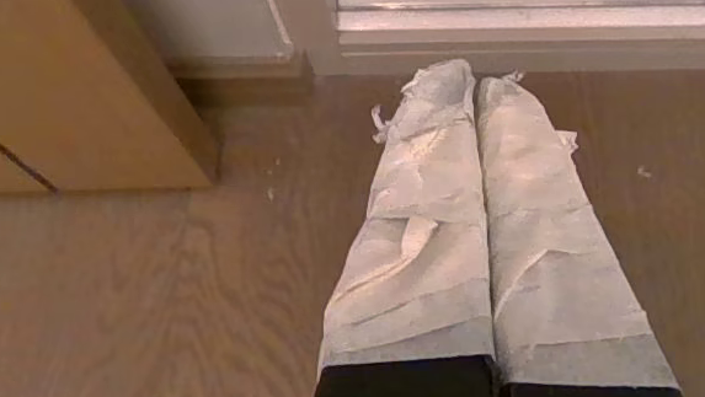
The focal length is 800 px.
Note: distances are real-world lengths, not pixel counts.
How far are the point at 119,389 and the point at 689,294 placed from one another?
0.52 meters

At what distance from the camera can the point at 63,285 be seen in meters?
0.79

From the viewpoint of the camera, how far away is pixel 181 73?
2.588 feet

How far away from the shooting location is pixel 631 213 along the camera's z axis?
744 mm

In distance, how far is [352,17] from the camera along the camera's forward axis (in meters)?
0.78

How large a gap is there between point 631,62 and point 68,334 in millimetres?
605

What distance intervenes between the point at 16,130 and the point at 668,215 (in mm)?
579

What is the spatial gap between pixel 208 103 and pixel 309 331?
0.849 ft

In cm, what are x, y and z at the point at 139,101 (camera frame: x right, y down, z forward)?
(-16.0, -7.4, 60.8)

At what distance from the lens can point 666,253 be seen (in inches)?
28.66

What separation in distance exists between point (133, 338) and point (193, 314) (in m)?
0.06

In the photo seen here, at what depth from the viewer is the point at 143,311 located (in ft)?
2.52

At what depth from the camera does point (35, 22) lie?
19.81 inches

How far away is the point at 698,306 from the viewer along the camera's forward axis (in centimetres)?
70.8

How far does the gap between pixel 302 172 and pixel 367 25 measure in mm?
159

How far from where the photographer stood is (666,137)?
2.516 ft

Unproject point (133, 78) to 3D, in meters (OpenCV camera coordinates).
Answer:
(-0.157, -0.087, 0.578)

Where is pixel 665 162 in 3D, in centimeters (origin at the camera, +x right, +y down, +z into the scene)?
(30.2, -3.4, 75.8)
